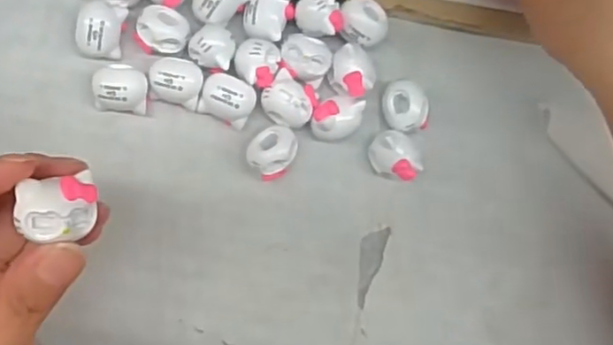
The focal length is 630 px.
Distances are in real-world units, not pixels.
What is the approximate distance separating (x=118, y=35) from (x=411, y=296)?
18.9 centimetres

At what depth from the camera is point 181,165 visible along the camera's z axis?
0.295 metres

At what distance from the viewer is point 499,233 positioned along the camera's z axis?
336 millimetres

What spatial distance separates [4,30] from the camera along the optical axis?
0.916 feet

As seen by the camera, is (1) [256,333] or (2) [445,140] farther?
(2) [445,140]

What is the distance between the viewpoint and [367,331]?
309 millimetres

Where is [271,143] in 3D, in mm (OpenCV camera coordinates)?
(-17, -13, 292)

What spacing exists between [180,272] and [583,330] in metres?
0.206

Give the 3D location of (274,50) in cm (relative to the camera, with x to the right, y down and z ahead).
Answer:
(-1.6, -5.6, 29.6)

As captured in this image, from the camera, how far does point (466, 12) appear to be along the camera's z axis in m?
0.329

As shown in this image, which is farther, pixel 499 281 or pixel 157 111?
pixel 499 281

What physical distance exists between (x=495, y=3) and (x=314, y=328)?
0.182m

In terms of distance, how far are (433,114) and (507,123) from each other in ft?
0.125

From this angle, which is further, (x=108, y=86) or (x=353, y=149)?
(x=353, y=149)

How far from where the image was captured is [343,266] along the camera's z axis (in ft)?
1.018

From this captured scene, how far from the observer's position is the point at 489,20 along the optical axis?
0.333 meters

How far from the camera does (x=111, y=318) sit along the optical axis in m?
0.279

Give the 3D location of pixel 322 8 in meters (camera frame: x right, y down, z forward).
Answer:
(0.006, -0.074, 0.294)

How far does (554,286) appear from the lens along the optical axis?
1.114ft

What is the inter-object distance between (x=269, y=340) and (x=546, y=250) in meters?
0.149

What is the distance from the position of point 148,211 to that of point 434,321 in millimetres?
150
